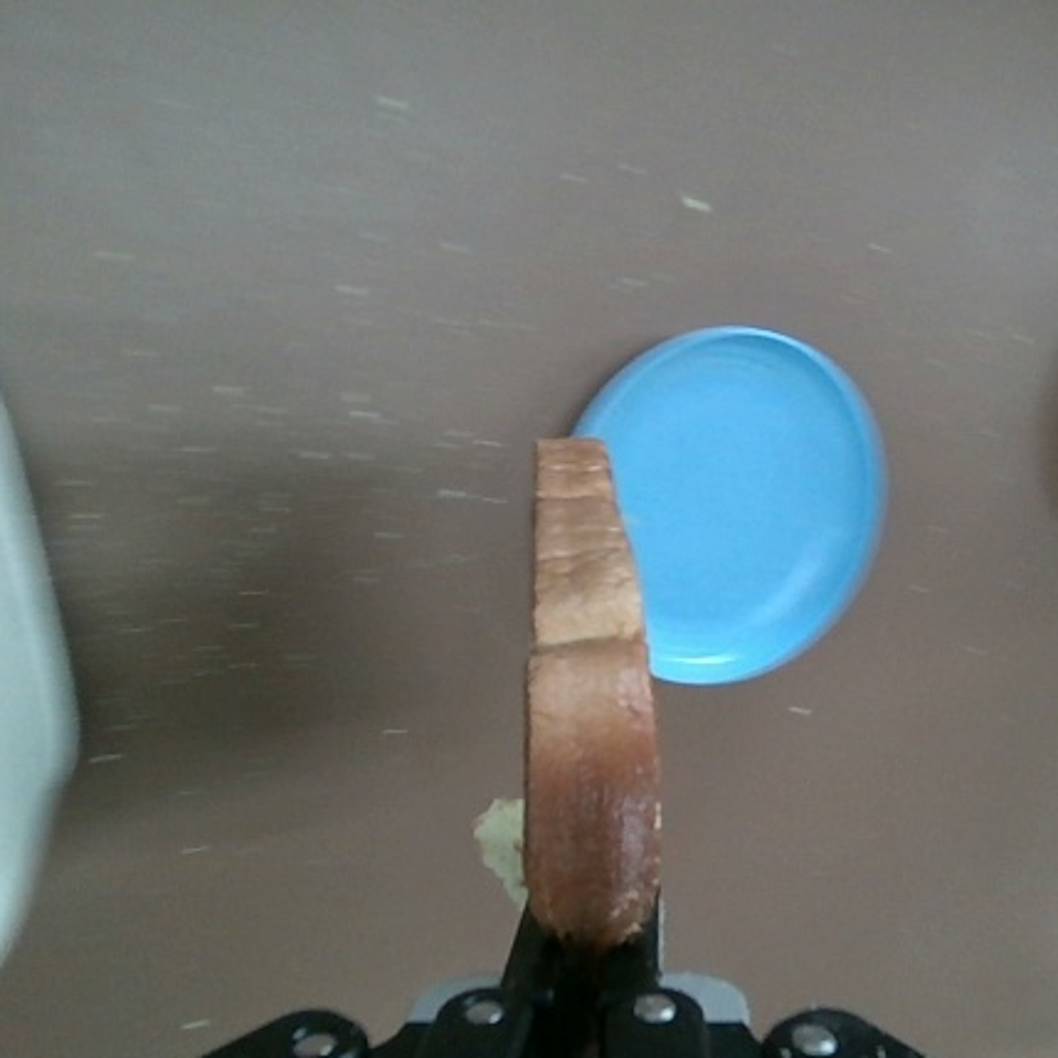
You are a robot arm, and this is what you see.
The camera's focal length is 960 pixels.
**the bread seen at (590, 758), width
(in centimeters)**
1.8

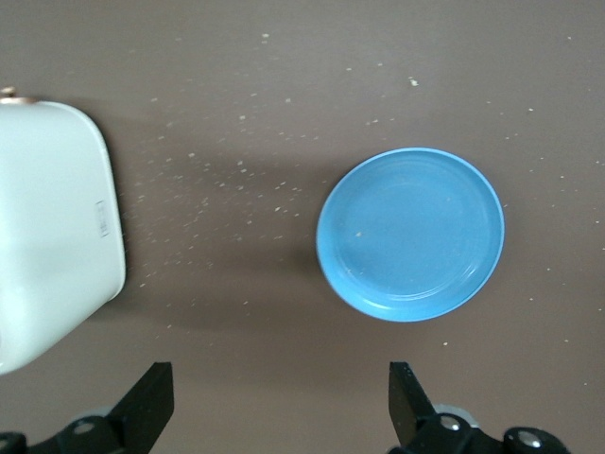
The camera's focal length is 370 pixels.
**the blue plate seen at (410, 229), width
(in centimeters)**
19.8

